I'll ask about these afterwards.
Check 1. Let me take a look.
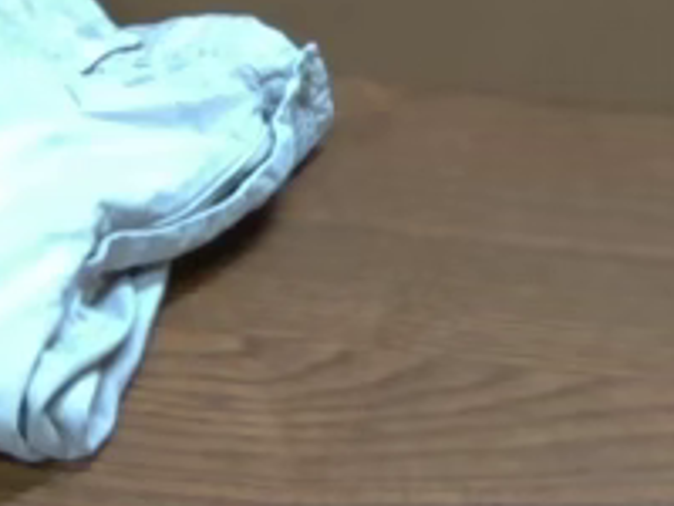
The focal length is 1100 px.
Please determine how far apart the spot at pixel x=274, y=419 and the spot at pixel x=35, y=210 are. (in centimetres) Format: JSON {"result_cm": 10.7}
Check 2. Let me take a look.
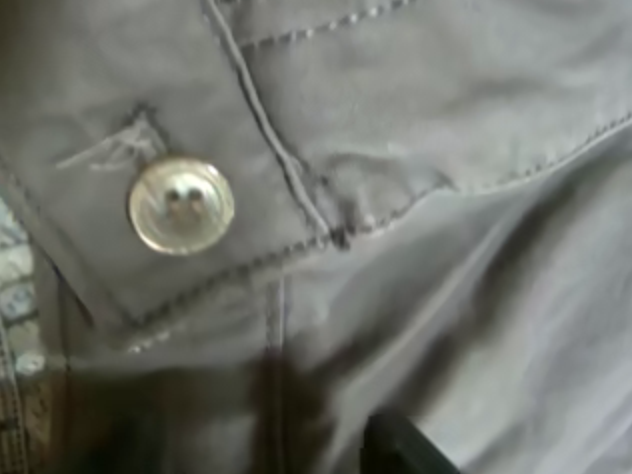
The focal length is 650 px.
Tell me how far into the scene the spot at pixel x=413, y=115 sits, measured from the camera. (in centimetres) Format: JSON {"result_cm": 10.9}
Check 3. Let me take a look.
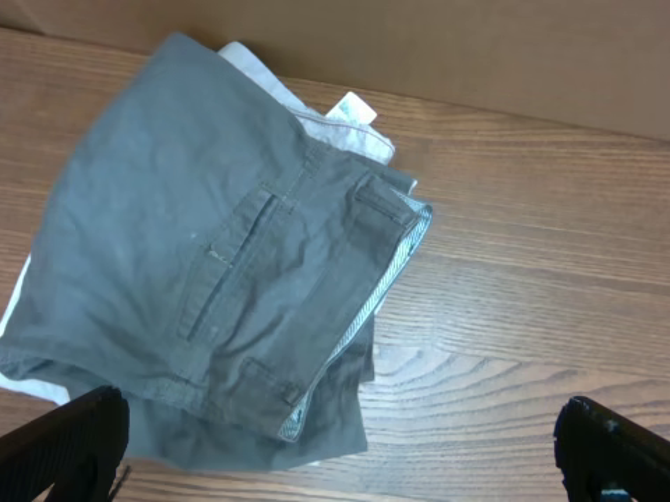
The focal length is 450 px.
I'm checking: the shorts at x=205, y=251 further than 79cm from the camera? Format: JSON {"result": false}
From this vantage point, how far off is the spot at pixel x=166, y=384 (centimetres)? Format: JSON {"result_cm": 32.6}
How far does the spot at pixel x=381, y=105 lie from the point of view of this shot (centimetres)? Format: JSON {"result_cm": 46.1}
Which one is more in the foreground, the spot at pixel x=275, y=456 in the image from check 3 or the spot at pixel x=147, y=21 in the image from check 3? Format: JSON {"result": "spot at pixel x=275, y=456 in the image from check 3"}
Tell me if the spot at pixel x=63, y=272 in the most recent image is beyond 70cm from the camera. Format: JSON {"result": false}
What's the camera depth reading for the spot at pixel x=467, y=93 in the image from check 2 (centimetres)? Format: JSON {"result_cm": 11.4}
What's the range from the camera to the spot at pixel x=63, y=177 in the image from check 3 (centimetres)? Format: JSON {"result_cm": 31.7}
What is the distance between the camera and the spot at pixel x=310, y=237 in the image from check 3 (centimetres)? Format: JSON {"result_cm": 33.4}
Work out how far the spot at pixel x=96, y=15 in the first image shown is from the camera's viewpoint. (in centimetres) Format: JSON {"result_cm": 57.2}
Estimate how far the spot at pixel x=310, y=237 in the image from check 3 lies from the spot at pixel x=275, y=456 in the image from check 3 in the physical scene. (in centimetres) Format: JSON {"result_cm": 15.8}
